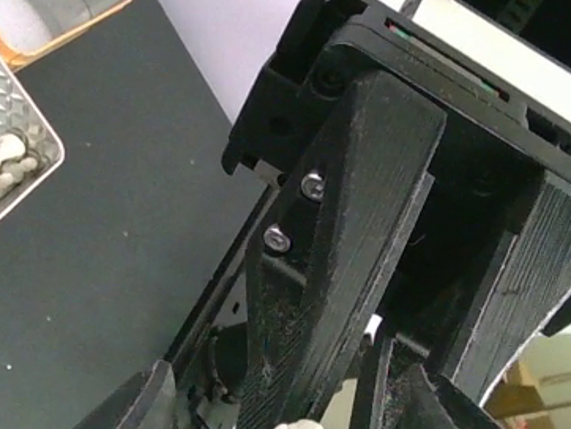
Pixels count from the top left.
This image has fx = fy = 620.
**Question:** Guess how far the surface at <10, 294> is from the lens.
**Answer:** 39.7 centimetres.

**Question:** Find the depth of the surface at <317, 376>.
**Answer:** 10.1 centimetres.

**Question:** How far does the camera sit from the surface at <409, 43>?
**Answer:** 13.5 centimetres.

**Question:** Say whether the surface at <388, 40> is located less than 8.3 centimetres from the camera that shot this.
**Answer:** No.

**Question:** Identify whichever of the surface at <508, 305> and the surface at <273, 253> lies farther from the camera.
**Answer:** The surface at <273, 253>.

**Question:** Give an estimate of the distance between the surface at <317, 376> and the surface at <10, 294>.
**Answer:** 34.9 centimetres.

